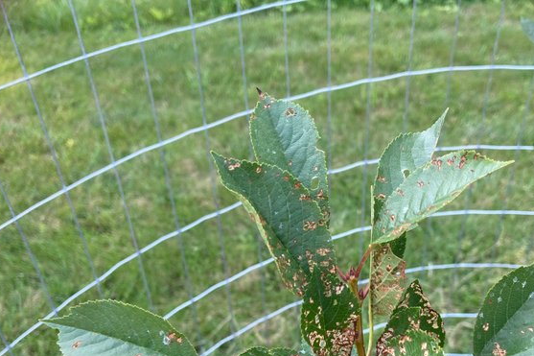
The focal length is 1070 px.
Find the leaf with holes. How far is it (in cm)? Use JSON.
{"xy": [122, 340], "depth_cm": 50.9}
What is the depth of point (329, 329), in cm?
49.2
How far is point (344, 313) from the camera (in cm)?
48.8
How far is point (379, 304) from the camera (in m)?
0.52
